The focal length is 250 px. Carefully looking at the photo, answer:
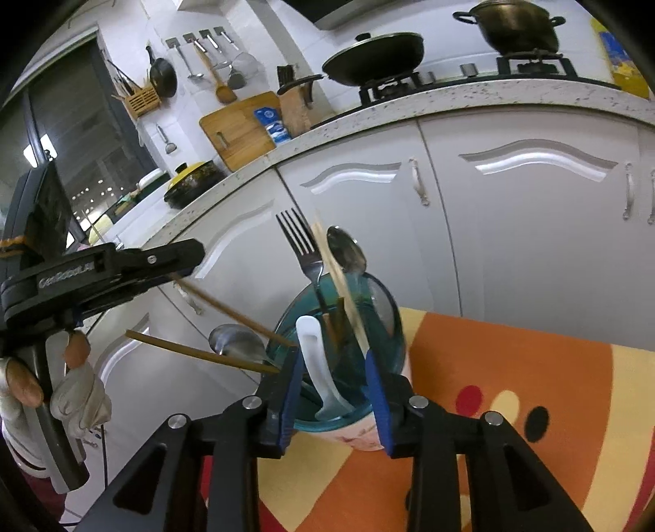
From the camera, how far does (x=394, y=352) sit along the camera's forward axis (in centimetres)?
15.4

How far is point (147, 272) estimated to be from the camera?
123 mm

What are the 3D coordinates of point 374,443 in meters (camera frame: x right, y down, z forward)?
(0.038, 0.131, 0.185)

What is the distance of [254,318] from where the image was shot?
713mm

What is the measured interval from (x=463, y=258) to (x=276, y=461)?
0.552 m

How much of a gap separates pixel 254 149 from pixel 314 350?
0.997m

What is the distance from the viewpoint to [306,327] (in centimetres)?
13.5

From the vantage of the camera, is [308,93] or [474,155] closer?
[474,155]

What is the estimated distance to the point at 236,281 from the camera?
2.156ft

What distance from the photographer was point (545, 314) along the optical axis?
458 millimetres

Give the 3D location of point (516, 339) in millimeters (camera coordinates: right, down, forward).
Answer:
(212, 55, 227)

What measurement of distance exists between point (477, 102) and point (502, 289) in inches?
16.98

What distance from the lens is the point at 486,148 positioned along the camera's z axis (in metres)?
0.326

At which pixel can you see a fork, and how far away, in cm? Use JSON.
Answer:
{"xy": [301, 250], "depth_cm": 21.7}

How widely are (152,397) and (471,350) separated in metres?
0.713

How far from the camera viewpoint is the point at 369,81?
520mm

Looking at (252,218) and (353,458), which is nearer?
(353,458)

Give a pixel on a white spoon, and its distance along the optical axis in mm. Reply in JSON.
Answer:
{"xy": [313, 360], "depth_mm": 141}

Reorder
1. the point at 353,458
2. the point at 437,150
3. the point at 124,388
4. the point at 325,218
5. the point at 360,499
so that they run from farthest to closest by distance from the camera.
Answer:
the point at 325,218 > the point at 124,388 > the point at 437,150 > the point at 353,458 > the point at 360,499
